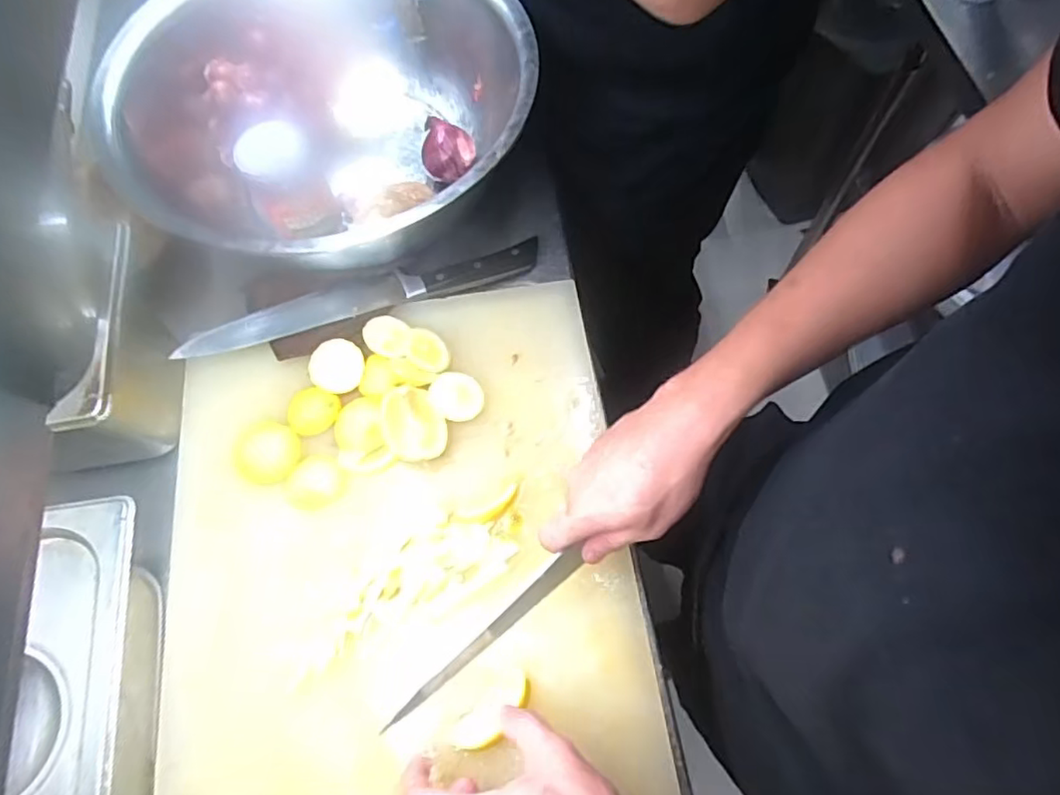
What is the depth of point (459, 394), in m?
0.510
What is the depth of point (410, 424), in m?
0.489
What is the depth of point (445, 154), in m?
0.593
